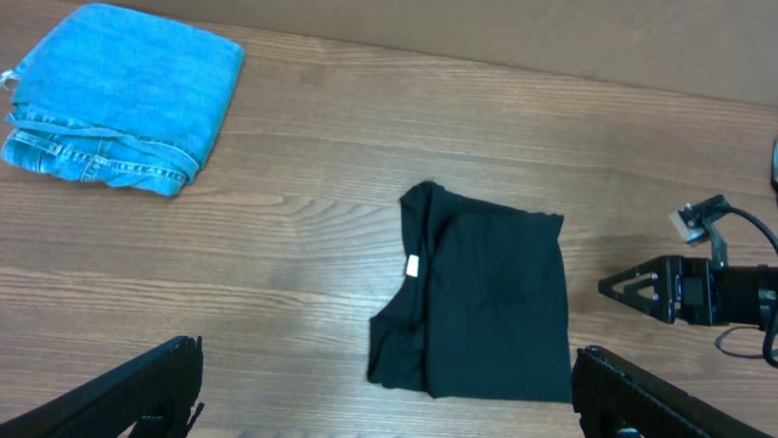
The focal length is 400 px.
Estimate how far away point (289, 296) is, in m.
0.495
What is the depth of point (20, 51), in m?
0.524
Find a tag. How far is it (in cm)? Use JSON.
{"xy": [411, 271], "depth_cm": 51.2}
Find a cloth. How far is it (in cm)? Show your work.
Pixel: (468, 330)
Opposite edges: (468, 396), (476, 201)
Apparent size = sqrt((476 - 468)^2 + (396 - 201)^2) = 195 px
Actual size ≈ 24.7 cm
Depth = focal length * actual size / apparent size = 400 * 24.7 / 195 = 50.7 cm
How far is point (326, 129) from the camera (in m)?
0.559
